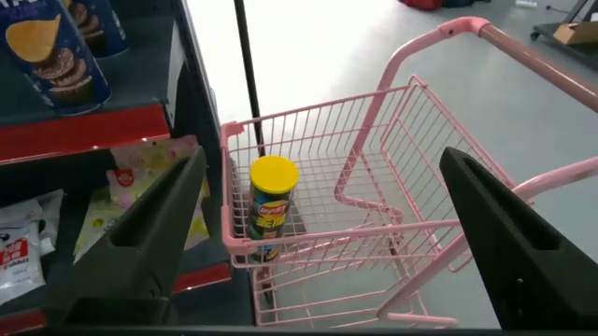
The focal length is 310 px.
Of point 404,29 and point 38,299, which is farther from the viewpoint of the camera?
point 404,29

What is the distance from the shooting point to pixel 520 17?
9.423 feet

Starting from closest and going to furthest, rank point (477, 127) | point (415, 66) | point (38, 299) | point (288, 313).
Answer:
point (38, 299) → point (288, 313) → point (477, 127) → point (415, 66)

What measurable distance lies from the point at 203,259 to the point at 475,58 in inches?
98.94

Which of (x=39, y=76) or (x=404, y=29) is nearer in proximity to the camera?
(x=39, y=76)

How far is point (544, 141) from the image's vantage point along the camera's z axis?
5.796ft

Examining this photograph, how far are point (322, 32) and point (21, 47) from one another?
2552mm

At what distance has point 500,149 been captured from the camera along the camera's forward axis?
67.78 inches

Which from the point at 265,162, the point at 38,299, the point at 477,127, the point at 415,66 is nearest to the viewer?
the point at 265,162

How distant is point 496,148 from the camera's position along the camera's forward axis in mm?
1725

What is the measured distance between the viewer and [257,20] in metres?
2.670

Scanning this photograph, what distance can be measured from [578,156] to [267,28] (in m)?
2.313

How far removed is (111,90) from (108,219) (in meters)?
0.459

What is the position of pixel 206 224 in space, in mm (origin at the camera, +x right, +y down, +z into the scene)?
(-214, 133, 720)

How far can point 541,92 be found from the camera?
6.803 ft

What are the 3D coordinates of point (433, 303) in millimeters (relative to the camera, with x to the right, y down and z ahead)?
(496, 498, 1120)

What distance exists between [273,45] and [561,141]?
2.017 metres

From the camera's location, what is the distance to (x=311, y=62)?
2.284 metres

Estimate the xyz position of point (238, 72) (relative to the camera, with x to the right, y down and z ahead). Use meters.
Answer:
(-0.415, -0.675, 2.146)

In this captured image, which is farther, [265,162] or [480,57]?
[480,57]

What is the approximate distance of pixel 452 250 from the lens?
0.488 m

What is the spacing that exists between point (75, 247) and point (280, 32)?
2.316 meters

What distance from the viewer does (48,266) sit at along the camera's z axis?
2.177 feet
